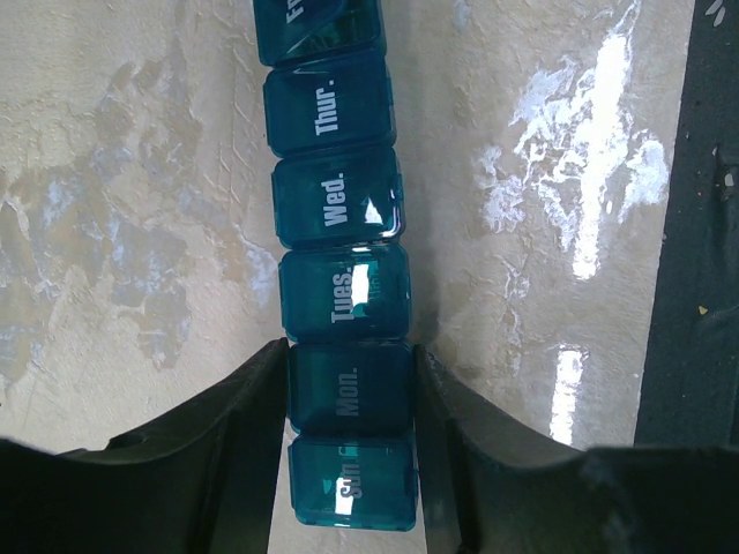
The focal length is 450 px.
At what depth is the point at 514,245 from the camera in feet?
0.508

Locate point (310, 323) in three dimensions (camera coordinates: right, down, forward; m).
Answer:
(-0.020, 0.013, 0.136)

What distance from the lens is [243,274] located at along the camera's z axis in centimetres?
17.9

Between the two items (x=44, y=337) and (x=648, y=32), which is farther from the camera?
(x=44, y=337)

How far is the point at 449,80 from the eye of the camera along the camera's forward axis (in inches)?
6.09

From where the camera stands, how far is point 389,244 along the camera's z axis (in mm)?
131

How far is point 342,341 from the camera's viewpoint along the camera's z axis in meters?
0.135

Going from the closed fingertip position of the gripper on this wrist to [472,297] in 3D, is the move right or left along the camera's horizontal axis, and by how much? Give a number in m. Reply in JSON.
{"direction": "right", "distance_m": 0.042}

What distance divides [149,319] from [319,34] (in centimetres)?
13.4

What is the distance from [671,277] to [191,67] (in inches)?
7.53

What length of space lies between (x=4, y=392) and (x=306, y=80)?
209 millimetres

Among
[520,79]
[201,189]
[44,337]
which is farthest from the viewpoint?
[44,337]

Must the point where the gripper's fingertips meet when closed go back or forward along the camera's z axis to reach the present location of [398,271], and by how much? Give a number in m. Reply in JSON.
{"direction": "back", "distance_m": 0.018}

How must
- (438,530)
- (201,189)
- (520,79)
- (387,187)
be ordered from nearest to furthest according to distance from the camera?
(438,530)
(387,187)
(520,79)
(201,189)

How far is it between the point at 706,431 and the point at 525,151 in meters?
0.112

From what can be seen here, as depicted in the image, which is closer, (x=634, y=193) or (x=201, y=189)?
(x=634, y=193)

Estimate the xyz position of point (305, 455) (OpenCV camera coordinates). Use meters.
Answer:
(-0.022, 0.054, 0.138)

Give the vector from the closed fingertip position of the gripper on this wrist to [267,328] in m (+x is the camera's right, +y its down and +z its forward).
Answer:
(-0.035, -0.005, 0.030)

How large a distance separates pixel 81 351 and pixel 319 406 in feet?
0.430

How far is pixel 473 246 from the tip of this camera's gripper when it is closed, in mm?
57

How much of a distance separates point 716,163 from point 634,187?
0.036 m

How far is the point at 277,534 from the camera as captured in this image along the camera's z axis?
0.186 metres

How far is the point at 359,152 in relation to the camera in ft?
0.423

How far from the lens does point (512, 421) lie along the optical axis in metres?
0.085

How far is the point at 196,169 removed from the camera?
0.587ft

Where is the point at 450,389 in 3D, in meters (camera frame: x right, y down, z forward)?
(0.017, 0.025, 0.101)
